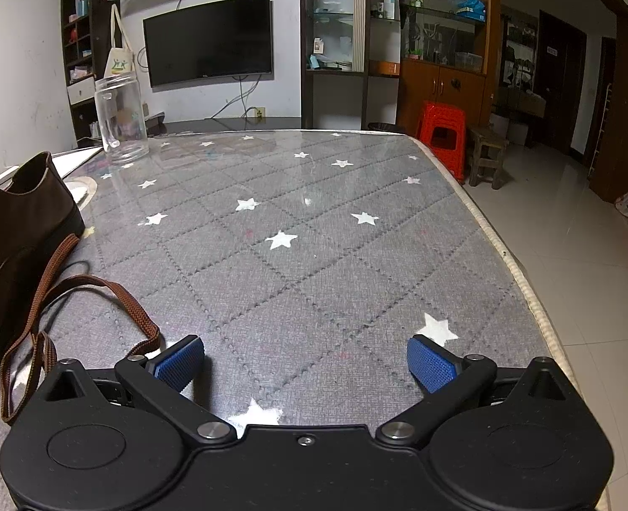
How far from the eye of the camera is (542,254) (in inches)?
53.65

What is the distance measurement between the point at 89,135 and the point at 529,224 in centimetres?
341.0

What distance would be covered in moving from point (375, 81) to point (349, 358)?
215.7cm

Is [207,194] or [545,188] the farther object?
[545,188]

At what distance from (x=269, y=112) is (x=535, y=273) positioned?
2045 mm

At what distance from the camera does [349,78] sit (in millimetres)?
1820

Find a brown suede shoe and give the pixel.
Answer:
(8,234)

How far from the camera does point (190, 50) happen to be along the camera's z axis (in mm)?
1856

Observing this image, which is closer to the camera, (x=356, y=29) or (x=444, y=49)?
(x=356, y=29)

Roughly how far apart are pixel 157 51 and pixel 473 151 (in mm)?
2460

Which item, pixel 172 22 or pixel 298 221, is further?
pixel 172 22

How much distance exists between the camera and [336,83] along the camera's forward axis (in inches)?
73.80

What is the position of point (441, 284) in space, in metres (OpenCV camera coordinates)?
(0.072, 0.016, 0.168)

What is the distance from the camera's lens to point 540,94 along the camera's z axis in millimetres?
2948

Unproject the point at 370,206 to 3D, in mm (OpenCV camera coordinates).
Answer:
(45, -38, 242)

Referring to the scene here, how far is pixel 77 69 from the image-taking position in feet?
5.496

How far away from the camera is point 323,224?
218 millimetres

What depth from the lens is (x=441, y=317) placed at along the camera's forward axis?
0.148 m
